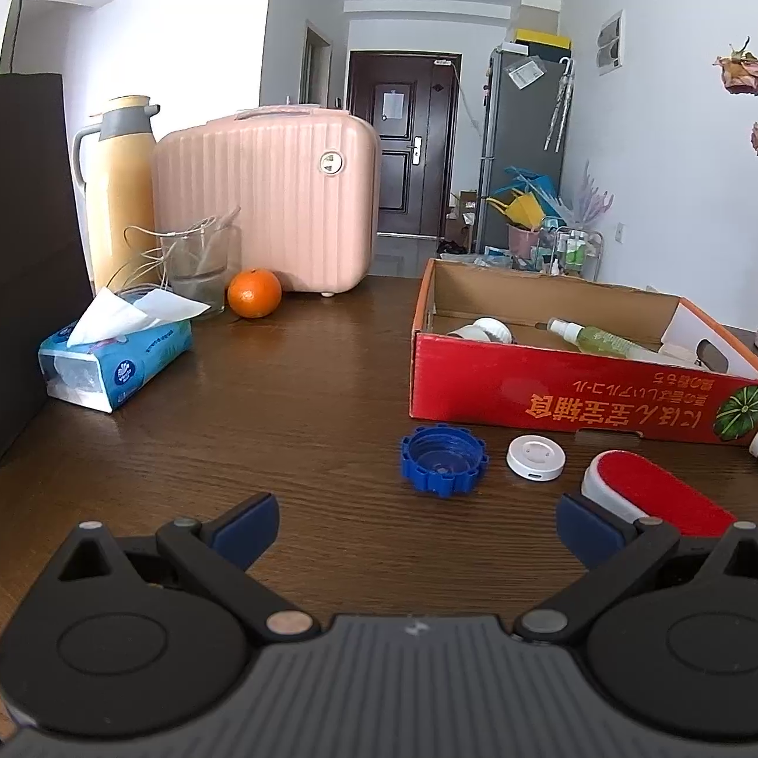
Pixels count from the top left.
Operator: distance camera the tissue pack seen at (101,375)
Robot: 283 millimeters
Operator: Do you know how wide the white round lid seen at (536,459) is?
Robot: 40 millimeters
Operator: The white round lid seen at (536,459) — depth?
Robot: 287 millimeters
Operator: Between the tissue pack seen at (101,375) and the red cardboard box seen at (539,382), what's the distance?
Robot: 342 millimeters
